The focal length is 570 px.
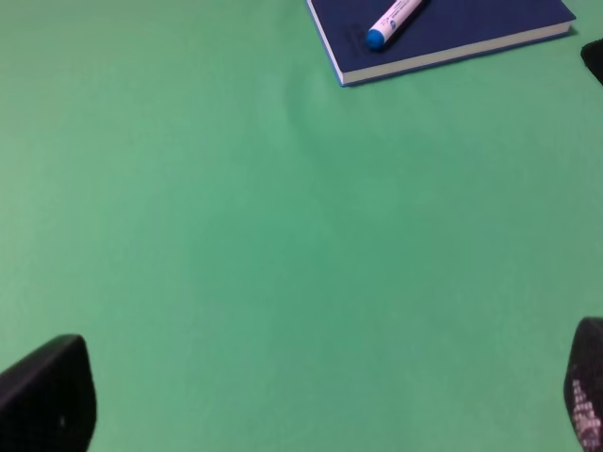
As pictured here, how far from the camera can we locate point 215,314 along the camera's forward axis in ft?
1.246

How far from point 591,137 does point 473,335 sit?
0.199 metres

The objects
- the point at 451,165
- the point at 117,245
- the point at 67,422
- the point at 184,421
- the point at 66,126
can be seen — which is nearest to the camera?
the point at 67,422

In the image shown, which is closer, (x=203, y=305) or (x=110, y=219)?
(x=203, y=305)

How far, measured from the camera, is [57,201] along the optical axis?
16.98 inches

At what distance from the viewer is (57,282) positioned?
395 mm

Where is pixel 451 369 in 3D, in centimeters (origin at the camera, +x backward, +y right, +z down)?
(-35.7, 9.4, 9.1)

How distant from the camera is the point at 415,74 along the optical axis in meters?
0.492

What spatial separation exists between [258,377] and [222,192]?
0.144m

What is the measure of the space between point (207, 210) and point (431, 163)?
0.570ft

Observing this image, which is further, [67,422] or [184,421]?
[184,421]

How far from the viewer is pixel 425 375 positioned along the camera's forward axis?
355 millimetres

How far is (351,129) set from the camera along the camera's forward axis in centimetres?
46.2

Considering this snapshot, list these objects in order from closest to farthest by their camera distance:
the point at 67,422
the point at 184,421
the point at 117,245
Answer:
the point at 67,422 < the point at 184,421 < the point at 117,245

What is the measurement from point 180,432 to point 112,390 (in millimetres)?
51

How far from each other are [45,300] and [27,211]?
78mm

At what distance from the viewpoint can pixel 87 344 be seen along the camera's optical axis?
37.0 cm

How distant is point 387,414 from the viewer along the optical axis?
1.126 ft

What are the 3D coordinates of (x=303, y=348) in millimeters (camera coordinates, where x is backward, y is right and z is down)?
(-366, 2, 80)

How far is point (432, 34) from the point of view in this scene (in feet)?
1.643

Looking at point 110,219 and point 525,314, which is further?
point 110,219

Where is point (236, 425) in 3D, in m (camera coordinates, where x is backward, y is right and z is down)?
(-0.342, -0.038, 0.120)

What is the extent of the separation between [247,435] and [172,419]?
46 mm
